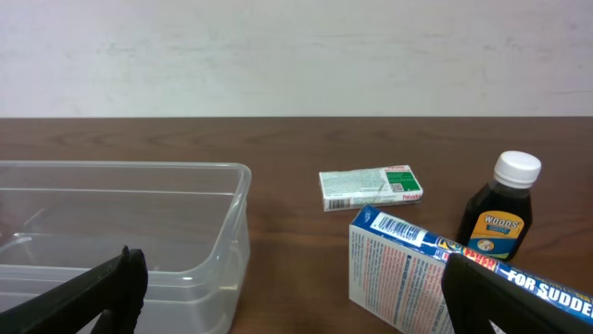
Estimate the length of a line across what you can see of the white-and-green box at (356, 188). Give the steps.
Physical size ≈ 11.9 cm
Edges: (322, 191), (419, 183)
Size in the image = √((419 - 322)² + (191 - 183)²) = 97 px
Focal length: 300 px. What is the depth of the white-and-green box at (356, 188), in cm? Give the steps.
Distance from the camera = focal length × physical size / size in the image = 300 × 11.9 / 97 = 36.8 cm
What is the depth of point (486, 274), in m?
0.077
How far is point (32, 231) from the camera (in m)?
0.343
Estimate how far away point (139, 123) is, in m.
0.611
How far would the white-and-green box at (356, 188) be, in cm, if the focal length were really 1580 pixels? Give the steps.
Distance from the camera = focal length × physical size / size in the image = 1580 × 11.9 / 97 = 193.8 cm
